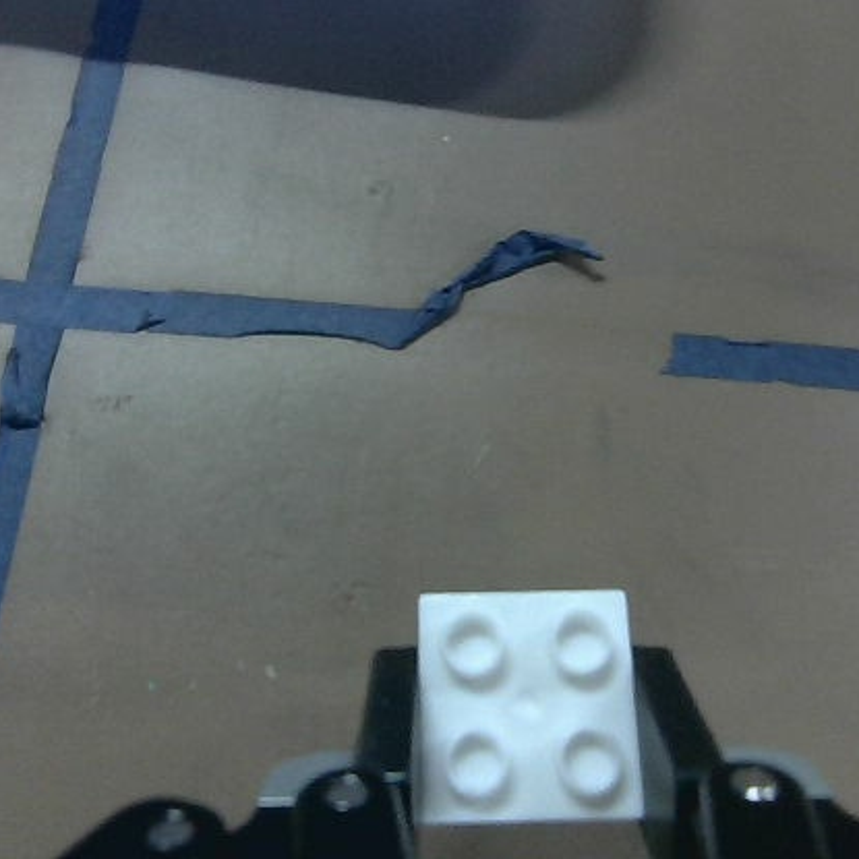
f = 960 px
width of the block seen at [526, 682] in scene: 0.031m.
